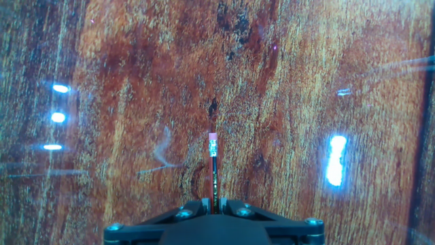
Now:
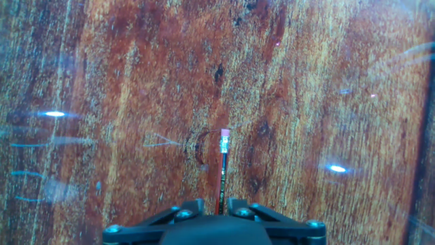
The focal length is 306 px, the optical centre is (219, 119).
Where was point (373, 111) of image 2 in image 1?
[368, 142]
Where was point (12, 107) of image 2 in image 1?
[6, 147]
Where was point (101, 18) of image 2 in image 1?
[93, 56]
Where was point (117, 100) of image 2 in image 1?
[112, 137]
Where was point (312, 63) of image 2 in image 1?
[306, 95]
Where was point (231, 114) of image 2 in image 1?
[226, 148]
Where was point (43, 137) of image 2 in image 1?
[38, 177]
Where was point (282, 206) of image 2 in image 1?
hidden
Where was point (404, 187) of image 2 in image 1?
[400, 216]
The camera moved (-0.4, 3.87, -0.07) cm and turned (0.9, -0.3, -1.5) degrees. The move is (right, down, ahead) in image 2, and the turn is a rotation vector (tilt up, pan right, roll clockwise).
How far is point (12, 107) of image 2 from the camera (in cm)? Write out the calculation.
Match in image 1: (6, 147)
Lens distortion: small
Without the rotation = (6, 147) rotated by (-0.9, 0.3, 1.5) degrees = (7, 146)
Shift in y = 146 - 107 = 39 px
Pixels from centre = 146 - 119 = 27 px
Depth = (focal length × move down - pixels from centre × move ahead) / shift = (306 × 3.87 - 27 × (-0.07)) / 39 = (1184.22 - (-1.89)) / 39 = 1186.11 / 39 = 30.4 cm
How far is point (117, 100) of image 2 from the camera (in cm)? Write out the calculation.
Match in image 1: (112, 137)
Lens distortion: small
Without the rotation = (112, 137) rotated by (-0.9, 0.3, 1.5) degrees = (113, 139)
Shift in y = 139 - 100 = 39 px
Pixels from centre = 139 - 119 = 20 px
Depth = (focal length × move down - pixels from centre × move ahead) / shift = (306 × 3.87 - 20 × (-0.07)) / 39 = (1184.22 - (-1.4)) / 39 = 1185.62 / 39 = 30.4 cm
